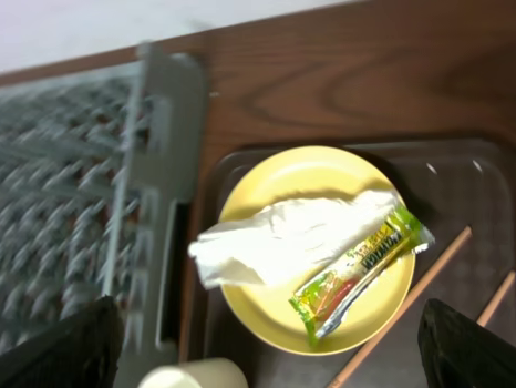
Question: Reply with right or left: which side of the plate seen at <309, 172> is the chopstick seen at <464, 236> on in the image?
Answer: right

Question: Compared to the plate seen at <309, 172>, does the dark brown tray seen at <464, 181> lie to the left or the right in this wrist-camera image?
Answer: right

Question: Does forward motion of 100 mm put the gripper's fingertips on the far side of the point level with the plate seen at <309, 172>? (yes/no)
Answer: no

